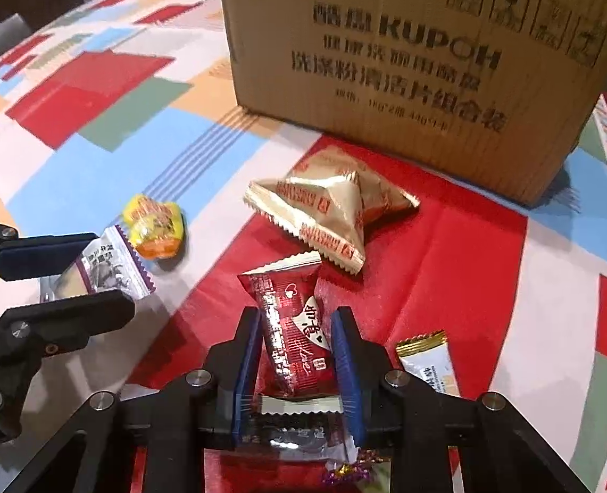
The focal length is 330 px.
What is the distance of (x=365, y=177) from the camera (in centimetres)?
15.5

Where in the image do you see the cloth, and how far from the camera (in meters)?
[79, 117], 0.262 meters

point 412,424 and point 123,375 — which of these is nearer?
point 412,424

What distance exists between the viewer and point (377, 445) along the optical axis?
68 mm

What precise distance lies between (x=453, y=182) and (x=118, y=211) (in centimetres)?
22.4

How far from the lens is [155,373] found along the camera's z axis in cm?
14.0

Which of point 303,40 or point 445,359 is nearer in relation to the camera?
point 445,359

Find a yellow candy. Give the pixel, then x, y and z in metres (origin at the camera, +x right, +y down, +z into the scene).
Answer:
(154, 228), at (-0.081, -0.009, 0.165)

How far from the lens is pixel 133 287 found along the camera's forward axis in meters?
0.118

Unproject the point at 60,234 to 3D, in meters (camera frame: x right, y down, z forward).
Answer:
(-0.170, -0.006, 0.185)

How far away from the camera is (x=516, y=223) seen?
18.2 centimetres

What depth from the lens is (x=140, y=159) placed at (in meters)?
0.219

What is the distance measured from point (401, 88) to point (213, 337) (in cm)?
16.7

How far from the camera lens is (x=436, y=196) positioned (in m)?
0.194

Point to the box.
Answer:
[420,48]

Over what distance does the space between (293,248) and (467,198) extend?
117 millimetres

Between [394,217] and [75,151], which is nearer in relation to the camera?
[394,217]

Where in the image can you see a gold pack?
(329,207)

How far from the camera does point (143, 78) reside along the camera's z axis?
11.45 inches

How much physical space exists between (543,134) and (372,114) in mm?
107

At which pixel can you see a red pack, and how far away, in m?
[292,335], 0.112 m

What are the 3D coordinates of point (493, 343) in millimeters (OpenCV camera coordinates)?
(98, 51, 144)
